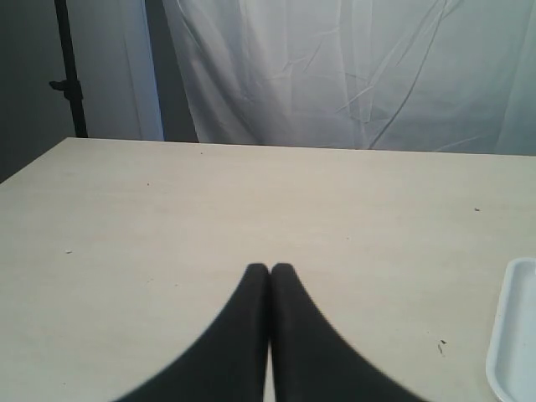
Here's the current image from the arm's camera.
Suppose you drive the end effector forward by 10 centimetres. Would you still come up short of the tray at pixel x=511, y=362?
Yes.
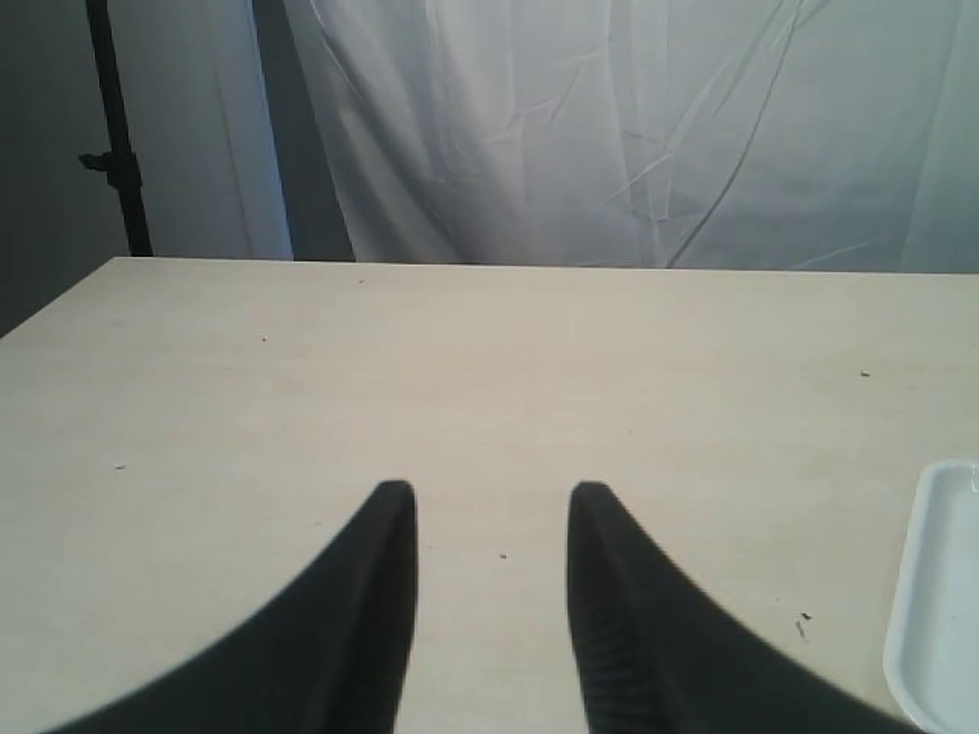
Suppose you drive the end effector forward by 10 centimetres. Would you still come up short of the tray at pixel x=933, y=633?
Yes.
